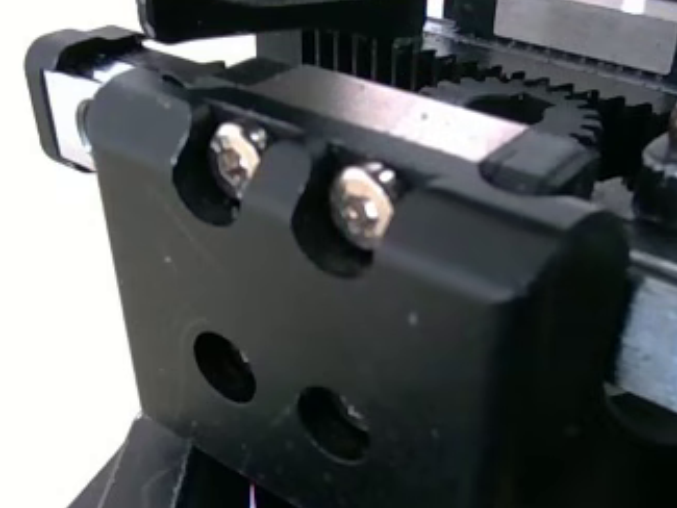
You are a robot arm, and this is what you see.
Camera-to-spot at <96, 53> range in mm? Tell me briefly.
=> Around 71 mm.
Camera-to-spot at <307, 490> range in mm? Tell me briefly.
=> Around 59 mm.
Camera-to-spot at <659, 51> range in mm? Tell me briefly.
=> Around 71 mm.
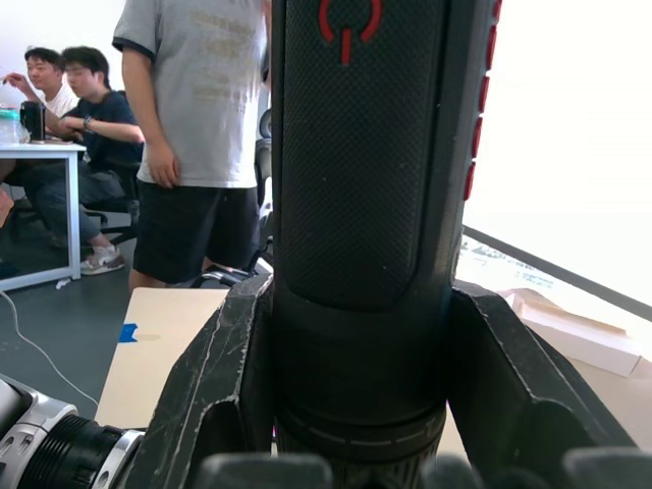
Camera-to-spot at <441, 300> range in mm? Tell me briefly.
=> Around 71 mm.
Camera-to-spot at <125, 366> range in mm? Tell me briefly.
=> Around 447 mm.
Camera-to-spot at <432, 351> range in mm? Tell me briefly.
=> Around 76 mm.
